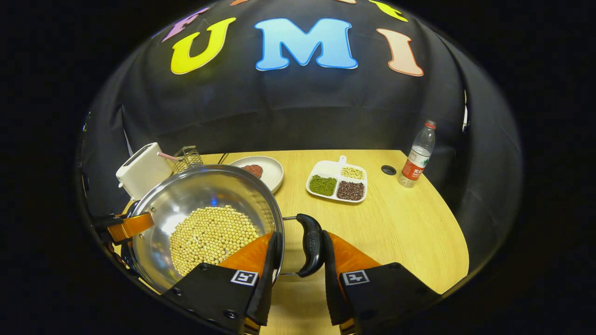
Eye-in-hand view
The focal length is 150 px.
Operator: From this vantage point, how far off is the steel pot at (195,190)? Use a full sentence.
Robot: Looking through the camera, the steel pot at (195,190) is about 22.4 cm away.
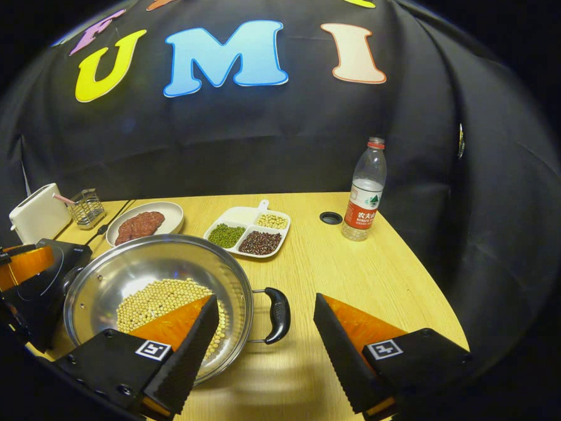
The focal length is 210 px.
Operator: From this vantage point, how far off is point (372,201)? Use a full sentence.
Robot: Looking through the camera, point (372,201) is about 36.2 cm away.
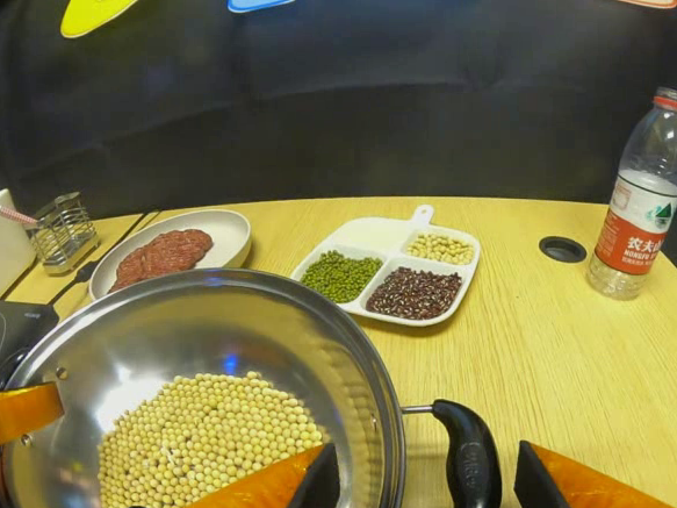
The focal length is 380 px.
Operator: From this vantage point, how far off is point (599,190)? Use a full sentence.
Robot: Looking through the camera, point (599,190) is about 47.2 cm away.
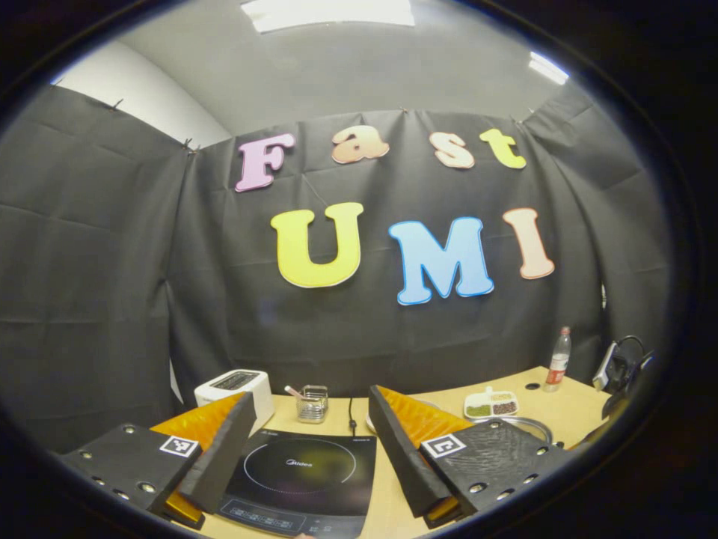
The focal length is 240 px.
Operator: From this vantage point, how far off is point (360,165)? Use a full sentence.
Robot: Looking through the camera, point (360,165) is about 93.2 cm away.
